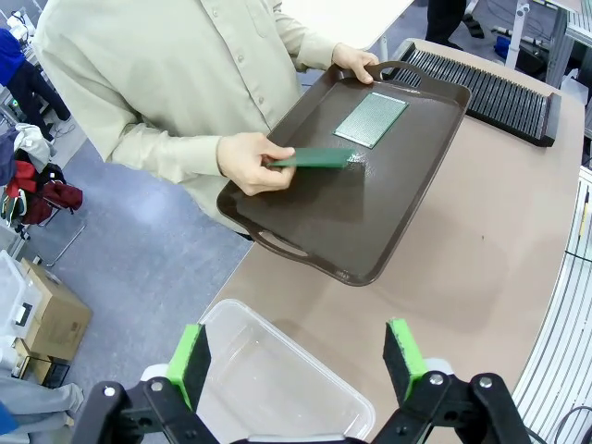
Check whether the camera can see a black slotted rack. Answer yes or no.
yes

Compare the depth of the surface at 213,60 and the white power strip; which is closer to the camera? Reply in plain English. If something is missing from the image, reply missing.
missing

